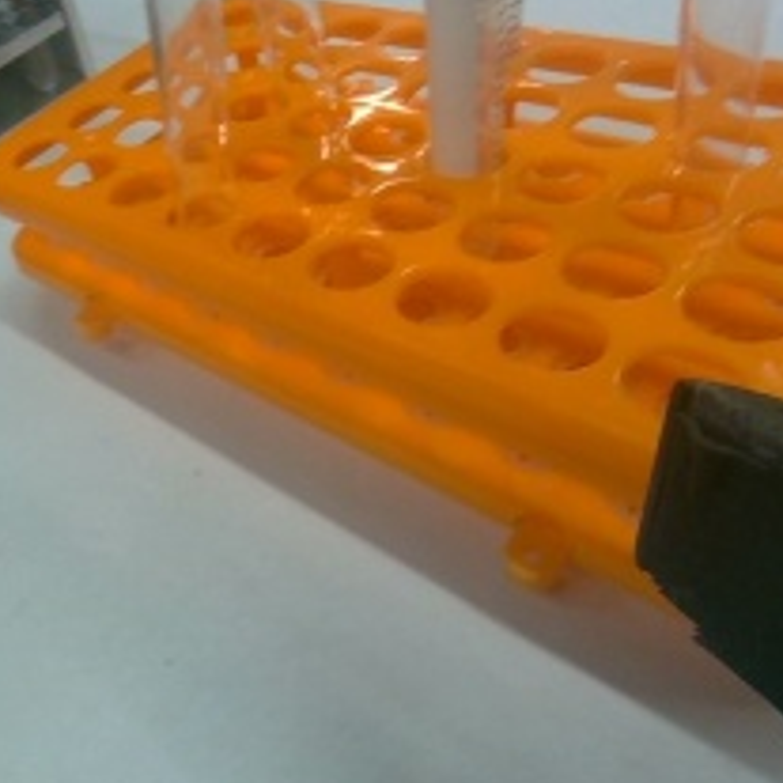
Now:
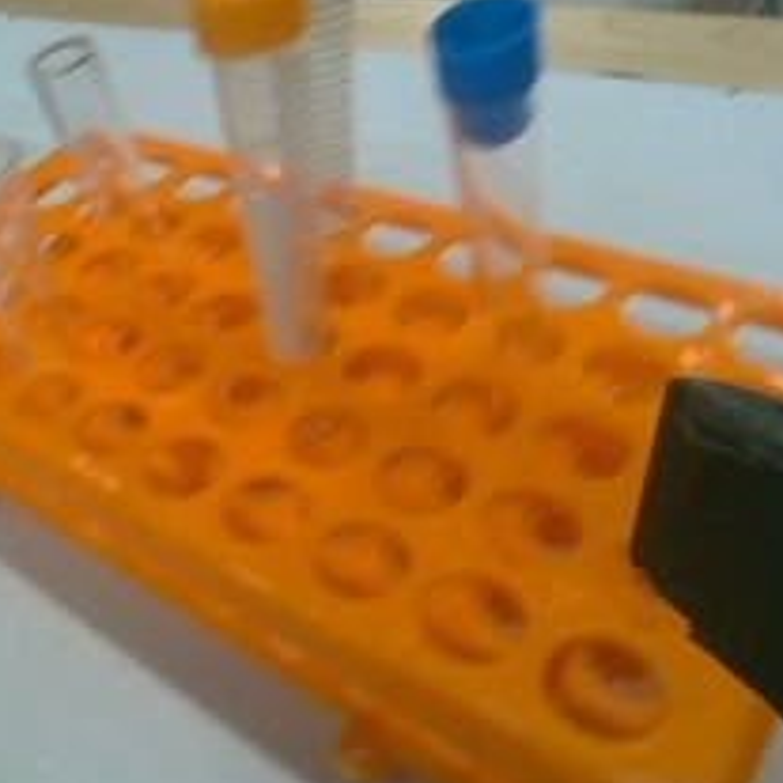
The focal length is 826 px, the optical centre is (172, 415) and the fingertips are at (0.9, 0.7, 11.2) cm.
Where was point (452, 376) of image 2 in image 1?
[641, 182]
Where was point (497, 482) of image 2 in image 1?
[695, 270]
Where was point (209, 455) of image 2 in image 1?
[377, 255]
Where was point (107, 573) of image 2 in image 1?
[251, 399]
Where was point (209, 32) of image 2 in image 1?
out of view
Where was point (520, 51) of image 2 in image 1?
out of view
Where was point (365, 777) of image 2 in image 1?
[538, 578]
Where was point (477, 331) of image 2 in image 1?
[672, 144]
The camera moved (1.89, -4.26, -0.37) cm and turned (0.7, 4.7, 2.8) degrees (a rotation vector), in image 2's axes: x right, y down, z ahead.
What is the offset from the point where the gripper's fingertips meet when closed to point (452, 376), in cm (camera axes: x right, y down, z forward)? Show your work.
In image 1: (641, 182)
Lens distortion: small
Corrected for the turn = (641, 182) rotated by (-0.7, -4.7, -2.8) degrees = (543, 182)
Parallax in y = 182 - 376 = -194 px
Pixels from centre = 182 - 415 = -233 px
Depth = (focal length · move down - pixels from centre · move ahead) / parallax = (826 · (-4.26) - (-233) · (-0.37)) / (-194) = (-3518.76 - 86.21) / (-194) = -3604.97 / (-194) = 18.6 cm
Right of the camera = (x - centre x) · depth / focal length = (452 - 172) · 18.6 / 826 = 6.3 cm
Down from the camera = (y - centre y) · depth / focal length = (376 - 415) · 18.6 / 826 = -0.9 cm
Offset = (right, down, depth) - fingertips = (6.3, -0.9, 18.6) - (0.9, 0.7, 11.2) = (5.4, -1.6, 7.4) cm
Would closing now pinch that exact spot? no
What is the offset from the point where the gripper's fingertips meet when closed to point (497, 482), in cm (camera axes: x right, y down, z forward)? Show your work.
In image 1: (695, 270)
Lens distortion: small
Corrected for the turn = (695, 270) rotated by (-0.7, -4.7, -2.8) degrees = (597, 264)
Parallax in y = 264 - 482 = -218 px
Pixels from centre = 264 - 415 = -151 px
Depth = (focal length · move down - pixels from centre · move ahead) / parallax = (826 · (-4.26) - (-151) · (-0.37)) / (-218) = (-3518.76 - 55.87) / (-218) = -3574.63 / (-218) = 16.4 cm
Right of the camera = (x - centre x) · depth / focal length = (497 - 172) · 16.4 / 826 = 6.5 cm
Down from the camera = (y - centre y) · depth / focal length = (482 - 415) · 16.4 / 826 = 1.3 cm
Offset = (right, down, depth) - fingertips = (6.5, 1.3, 16.4) - (0.9, 0.7, 11.2) = (5.6, 0.6, 5.2) cm
Would closing now pinch that exact spot? no
